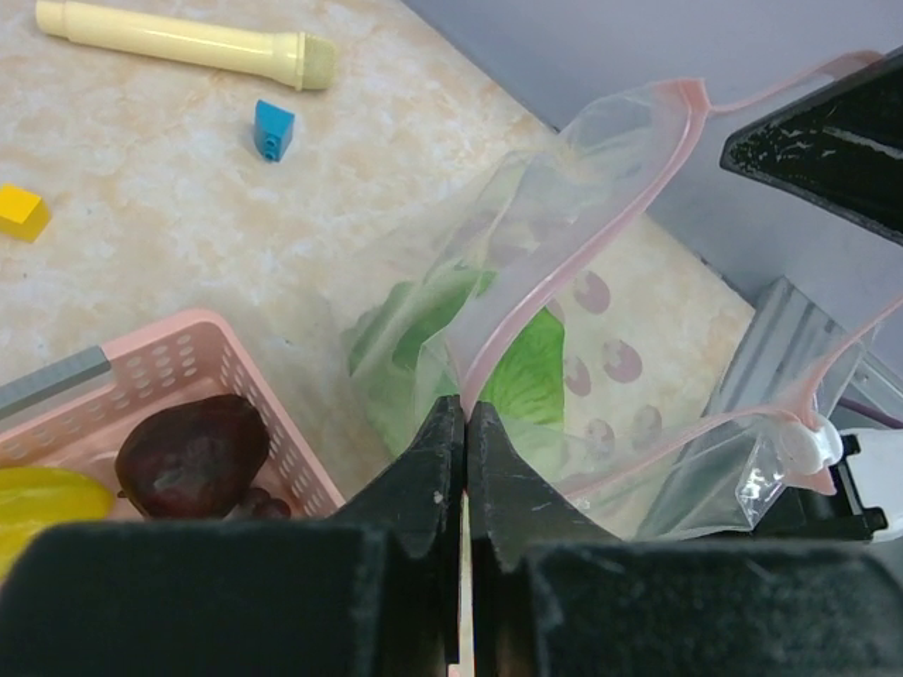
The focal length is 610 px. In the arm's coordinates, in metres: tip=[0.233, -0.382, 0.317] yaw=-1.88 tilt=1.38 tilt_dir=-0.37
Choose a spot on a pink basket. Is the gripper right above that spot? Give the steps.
Pink basket: at (52, 419)
Where the gripper would land: (318, 576)
Offset right in the picture ≈ -0.163 m
Offset up in the picture ≈ 0.069 m
Picture right, in the arm's axes = (cos(yaw), sin(yaw)) = (cos(-1.88), sin(-1.88)) = (-0.304, -0.953)
Picture up, in the arm's axes = (-sin(yaw), cos(yaw)) = (0.953, -0.304)
Move = offset right × picture right + offset up × picture up = -0.163 × (-0.304, -0.953) + 0.069 × (0.953, -0.304) = (0.115, 0.134) m
Target = tip + move = (0.233, -0.382) + (0.115, 0.134) = (0.348, -0.248) m
Length of the move = √(0.115² + 0.134²) = 0.177 m
Lined up (within 0.02 m)? 0.177 ≥ 0.02, so no
